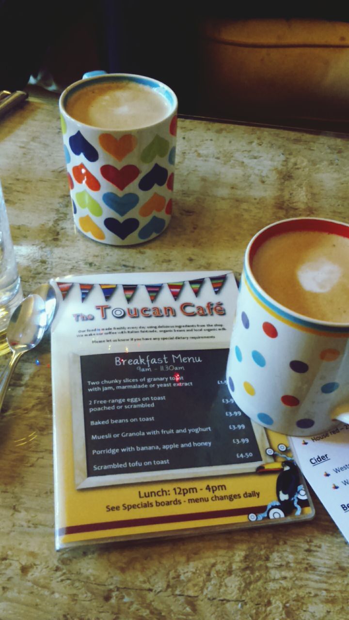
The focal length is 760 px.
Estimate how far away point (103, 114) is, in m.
0.538
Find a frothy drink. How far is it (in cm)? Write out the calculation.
Pixel: (118, 104)
Endpoints: (66, 104), (169, 107)
Apparent span = √((169 - 66)² + (107 - 104)²) = 103 px
True span ≈ 7.4 cm
Depth = focal length × true span / apparent span = 760 × 7.4 / 103 = 54.6 cm
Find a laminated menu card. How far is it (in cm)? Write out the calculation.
Pixel: (158, 414)
Endpoints: (102, 274), (202, 531)
Apparent span = √((202 - 102)² + (531 - 274)²) = 276 px
True span ≈ 16.2 cm
Depth = focal length × true span / apparent span = 760 × 16.2 / 276 = 44.6 cm
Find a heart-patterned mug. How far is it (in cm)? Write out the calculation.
Pixel: (119, 155)
Endpoints: (115, 73), (125, 245)
Apparent span = √((125 - 115)² + (245 - 73)²) = 172 px
True span ≈ 12.1 cm
Depth = focal length × true span / apparent span = 760 × 12.1 / 172 = 53.5 cm
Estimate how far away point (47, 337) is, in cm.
49.5
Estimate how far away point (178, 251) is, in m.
0.566
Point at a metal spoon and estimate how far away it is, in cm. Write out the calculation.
Pixel: (48, 301)
Endpoints: (44, 283), (46, 330)
Apparent span = √((46 - 44)² + (330 - 283)²) = 47 px
True span ≈ 3.2 cm
Depth = focal length × true span / apparent span = 760 × 3.2 / 47 = 51.7 cm
